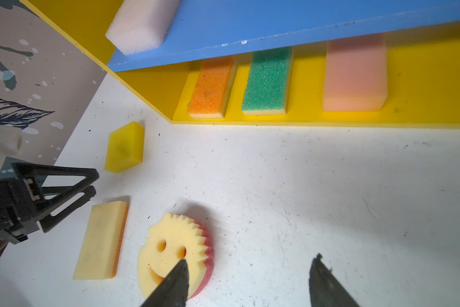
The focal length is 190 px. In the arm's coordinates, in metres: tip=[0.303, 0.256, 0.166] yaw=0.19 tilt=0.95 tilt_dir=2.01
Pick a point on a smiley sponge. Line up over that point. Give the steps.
Smiley sponge: pixel (172, 231)
Where the gripper would land: (288, 259)
Gap right in the image ~ -0.150 m
Gap up in the image ~ 0.034 m
Image right, in the arm's axes = (cos(yaw), sin(yaw)) = (cos(0.19), sin(0.19)) = (0.982, 0.189)
Image up, in the arm's axes = (-sin(yaw), cos(yaw)) = (-0.189, 0.982)
Move = gap right * image right + gap up * image up = -0.150 * (0.982, 0.189) + 0.034 * (-0.189, 0.982) = (-0.154, 0.005) m
Goal = tip + move = (0.303, 0.256) + (-0.154, 0.005) = (0.149, 0.261) m
Distance to move = sqrt((-0.154)**2 + 0.005**2) = 0.154 m
Lined up before moving (within 0.02 m)? 0.154 >= 0.02, so no
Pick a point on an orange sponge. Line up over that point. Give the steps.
Orange sponge: pixel (211, 85)
Where the gripper would land: (288, 259)
Gap right in the image ~ -0.107 m
Gap up in the image ~ 0.265 m
Image right, in the arm's axes = (cos(yaw), sin(yaw)) = (cos(0.19), sin(0.19)) = (0.982, 0.189)
Image up, in the arm's axes = (-sin(yaw), cos(yaw)) = (-0.189, 0.982)
Move = gap right * image right + gap up * image up = -0.107 * (0.982, 0.189) + 0.265 * (-0.189, 0.982) = (-0.155, 0.240) m
Goal = tip + move = (0.303, 0.256) + (-0.155, 0.240) = (0.148, 0.496) m
Distance to move = sqrt((-0.155)**2 + 0.240**2) = 0.286 m
Lined up before moving (within 0.02 m)? 0.286 >= 0.02, so no
